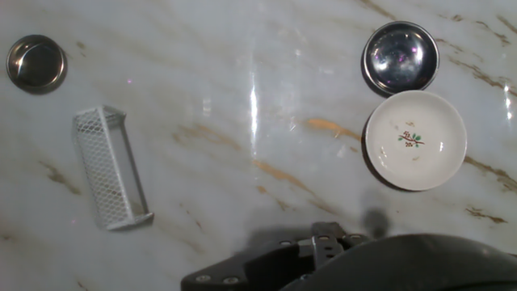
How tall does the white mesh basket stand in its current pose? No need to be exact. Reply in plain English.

As it sits, the white mesh basket is 64mm tall.

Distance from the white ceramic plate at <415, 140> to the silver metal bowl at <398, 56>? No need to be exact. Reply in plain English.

Measured in 3D, the distance from the silver metal bowl at <398, 56> to the white ceramic plate at <415, 140> is 91mm.

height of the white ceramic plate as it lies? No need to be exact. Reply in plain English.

As it sits, the white ceramic plate is 19mm tall.

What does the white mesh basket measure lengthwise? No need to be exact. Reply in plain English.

The length of the white mesh basket is about 111mm.

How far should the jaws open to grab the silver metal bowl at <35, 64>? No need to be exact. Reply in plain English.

The width of the silver metal bowl at <35, 64> is 62mm.

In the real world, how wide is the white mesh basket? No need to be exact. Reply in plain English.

The white mesh basket is roughly 52mm across.

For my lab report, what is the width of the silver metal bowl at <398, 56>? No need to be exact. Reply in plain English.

The silver metal bowl at <398, 56> is roughly 79mm across.

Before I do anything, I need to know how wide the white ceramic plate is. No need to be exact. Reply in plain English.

A grasp on the white ceramic plate requires a jaw opening of about 101mm.

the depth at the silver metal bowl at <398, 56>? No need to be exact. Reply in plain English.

Looking through the camera, the silver metal bowl at <398, 56> is about 392mm away.

